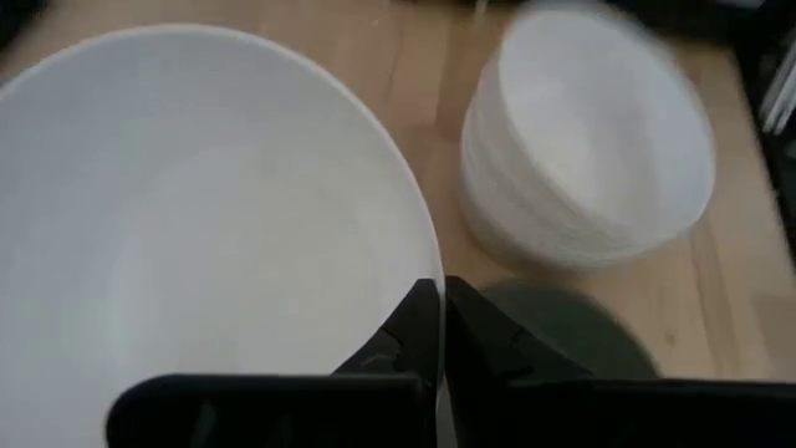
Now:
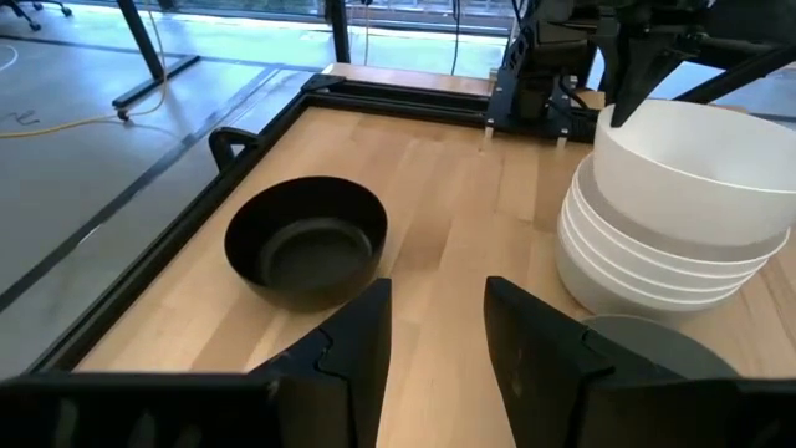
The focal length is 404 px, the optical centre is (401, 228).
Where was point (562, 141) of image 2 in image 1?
[482, 3]
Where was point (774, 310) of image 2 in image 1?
[686, 234]
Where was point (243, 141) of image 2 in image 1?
out of view
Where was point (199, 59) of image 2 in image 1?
out of view
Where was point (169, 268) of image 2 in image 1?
out of view
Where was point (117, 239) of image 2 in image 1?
out of view
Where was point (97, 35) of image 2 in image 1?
out of view
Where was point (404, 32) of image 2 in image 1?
out of view
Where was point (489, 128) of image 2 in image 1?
out of view
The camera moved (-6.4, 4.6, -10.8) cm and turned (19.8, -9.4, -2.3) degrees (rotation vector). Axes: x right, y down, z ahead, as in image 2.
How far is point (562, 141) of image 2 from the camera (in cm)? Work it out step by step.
Match in image 1: (482, 3)
Lens distortion: small
With the camera's turn undone = (482, 3) rotated by (-19.8, 9.4, 2.3) degrees = (546, 160)
Disparity in y = 160 − 141 = 19 px
Pixels from centre = 160 − 228 = -68 px
Depth = (focal length × move down − pixels from centre × move ahead) ÷ disparity = (404 × 4.6 − (-68) × (-10.8)) ÷ 19 = (1858.4 − 734.4) ÷ 19 = 1124 ÷ 19 = 59.2 cm
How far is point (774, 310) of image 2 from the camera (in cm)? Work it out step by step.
Match in image 1: (686, 234)
Lens distortion: small
With the camera's turn undone = (686, 234) rotated by (-19.8, 9.4, 2.3) degrees = (826, 410)
Disparity in y = 410 − 310 = 100 px
Pixels from centre = 410 − 228 = 182 px
Depth = (focal length × move down − pixels from centre × move ahead) ÷ disparity = (404 × 4.6 − 182 × (-10.8)) ÷ 100 = (1858.4 − (-1965.6)) ÷ 100 = 3824 ÷ 100 = 38.2 cm
